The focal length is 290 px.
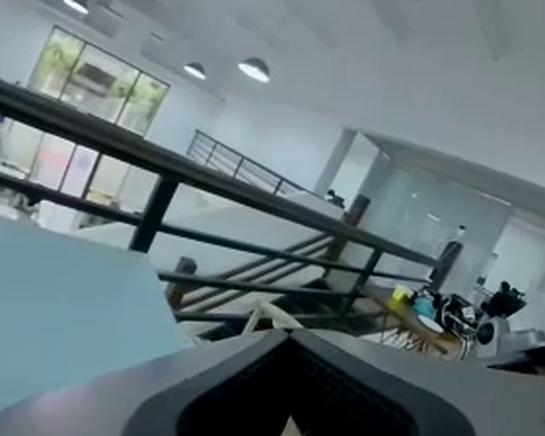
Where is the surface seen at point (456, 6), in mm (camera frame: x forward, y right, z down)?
(2484, 2105, -2373)

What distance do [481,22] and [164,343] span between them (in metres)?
3.83

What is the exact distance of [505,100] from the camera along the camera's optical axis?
279.8 cm

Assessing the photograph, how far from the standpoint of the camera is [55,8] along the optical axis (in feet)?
15.88

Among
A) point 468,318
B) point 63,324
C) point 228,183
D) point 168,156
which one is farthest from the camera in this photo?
point 468,318

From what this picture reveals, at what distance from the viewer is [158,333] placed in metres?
0.55

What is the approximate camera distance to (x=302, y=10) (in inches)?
149.32

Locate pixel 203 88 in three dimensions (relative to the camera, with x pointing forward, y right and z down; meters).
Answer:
(6.522, -1.684, -3.070)

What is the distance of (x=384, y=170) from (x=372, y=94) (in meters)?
1.89

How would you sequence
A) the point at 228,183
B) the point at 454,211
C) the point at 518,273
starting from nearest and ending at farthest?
1. the point at 228,183
2. the point at 518,273
3. the point at 454,211

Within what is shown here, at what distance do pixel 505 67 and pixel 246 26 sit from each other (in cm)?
433.3

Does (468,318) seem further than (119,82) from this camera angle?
No

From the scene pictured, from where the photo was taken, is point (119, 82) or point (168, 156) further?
point (119, 82)

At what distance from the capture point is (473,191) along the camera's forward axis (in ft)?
14.46

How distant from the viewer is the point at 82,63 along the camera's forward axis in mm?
5579

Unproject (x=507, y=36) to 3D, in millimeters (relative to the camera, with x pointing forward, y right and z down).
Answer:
(2438, 2737, -2056)

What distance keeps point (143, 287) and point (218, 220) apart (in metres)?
2.23

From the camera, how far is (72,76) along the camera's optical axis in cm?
560.7

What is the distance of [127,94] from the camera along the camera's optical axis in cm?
620.2

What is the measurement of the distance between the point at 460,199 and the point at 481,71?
2.32 meters

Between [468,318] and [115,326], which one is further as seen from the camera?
[468,318]

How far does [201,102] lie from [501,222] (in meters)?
6.65

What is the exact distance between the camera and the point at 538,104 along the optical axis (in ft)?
8.27
